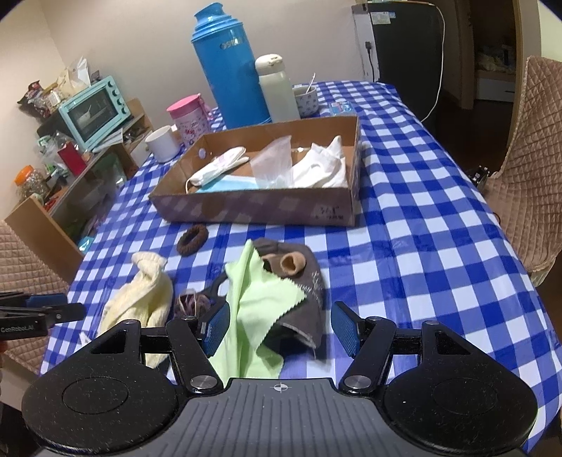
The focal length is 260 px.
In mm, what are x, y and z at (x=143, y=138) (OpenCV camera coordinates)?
(-771, -586, 1246)

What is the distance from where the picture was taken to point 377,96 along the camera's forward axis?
625mm

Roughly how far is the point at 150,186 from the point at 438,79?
3.614 ft

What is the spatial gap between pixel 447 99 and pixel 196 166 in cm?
289.4

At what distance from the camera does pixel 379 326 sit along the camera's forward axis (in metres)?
0.09

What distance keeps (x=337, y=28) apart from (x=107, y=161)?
4.321 ft

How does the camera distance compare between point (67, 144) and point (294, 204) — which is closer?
point (294, 204)

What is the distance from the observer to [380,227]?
12.74 inches

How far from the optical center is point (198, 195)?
37.1cm

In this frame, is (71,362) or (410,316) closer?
(71,362)

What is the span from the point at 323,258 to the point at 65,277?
1141mm

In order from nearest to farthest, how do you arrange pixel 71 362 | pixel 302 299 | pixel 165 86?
pixel 71 362 → pixel 302 299 → pixel 165 86

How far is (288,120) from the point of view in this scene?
56.4cm

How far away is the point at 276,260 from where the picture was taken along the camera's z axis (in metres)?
0.27

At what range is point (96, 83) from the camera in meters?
0.92

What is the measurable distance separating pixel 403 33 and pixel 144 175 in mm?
1020

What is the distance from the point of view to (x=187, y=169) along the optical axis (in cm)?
49.9

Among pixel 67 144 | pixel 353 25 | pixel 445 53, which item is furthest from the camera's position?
pixel 445 53

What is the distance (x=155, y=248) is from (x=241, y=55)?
17.67 inches

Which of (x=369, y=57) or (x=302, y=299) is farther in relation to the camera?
(x=369, y=57)

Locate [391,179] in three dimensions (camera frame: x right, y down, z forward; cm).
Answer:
(17.5, -10.1, 37.9)

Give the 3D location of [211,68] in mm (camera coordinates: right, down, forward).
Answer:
(-156, -395, 485)

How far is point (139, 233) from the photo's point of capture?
46.9 cm
